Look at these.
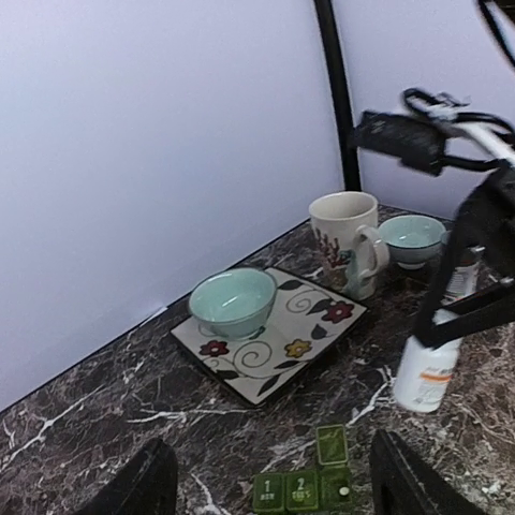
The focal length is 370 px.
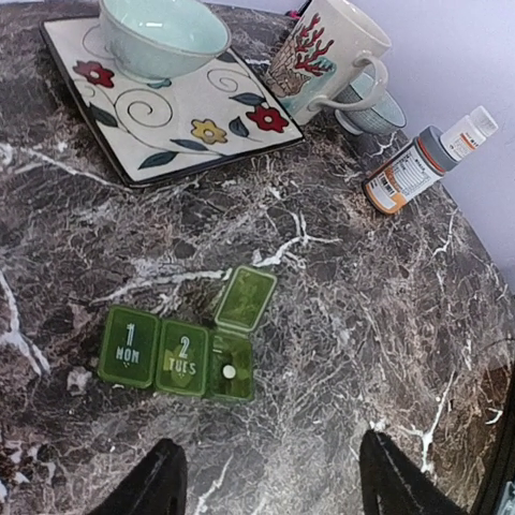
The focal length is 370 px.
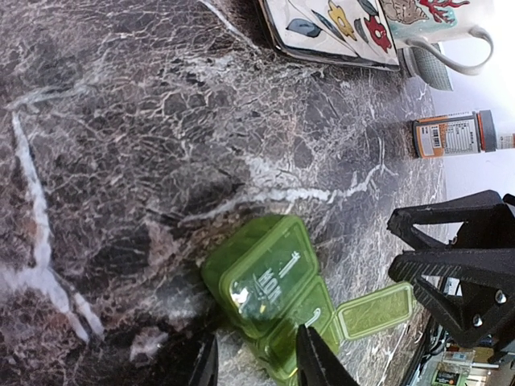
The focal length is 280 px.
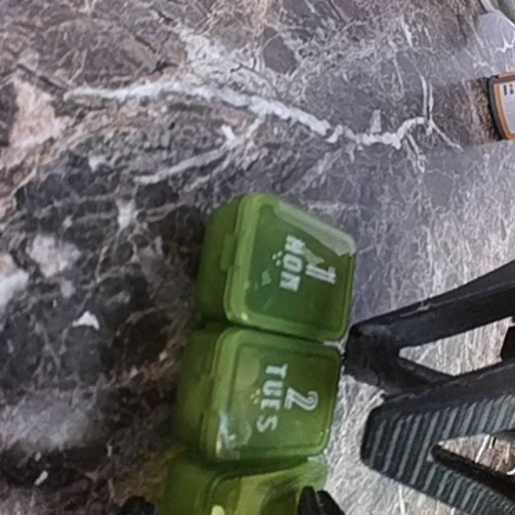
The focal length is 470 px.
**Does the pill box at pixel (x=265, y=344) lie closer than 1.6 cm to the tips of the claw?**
No

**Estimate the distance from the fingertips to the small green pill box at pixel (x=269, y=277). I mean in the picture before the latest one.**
Roughly 2.8 cm

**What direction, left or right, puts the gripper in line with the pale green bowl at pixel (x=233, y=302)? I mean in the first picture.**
Left

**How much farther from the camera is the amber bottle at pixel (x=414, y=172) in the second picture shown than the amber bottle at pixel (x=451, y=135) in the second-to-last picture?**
9.5 cm

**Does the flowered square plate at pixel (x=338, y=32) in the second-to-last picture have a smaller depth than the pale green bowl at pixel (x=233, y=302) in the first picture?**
Yes

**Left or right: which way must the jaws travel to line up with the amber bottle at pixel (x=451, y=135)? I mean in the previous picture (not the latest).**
Right

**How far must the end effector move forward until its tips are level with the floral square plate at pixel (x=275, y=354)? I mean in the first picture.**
Roughly 30.1 cm

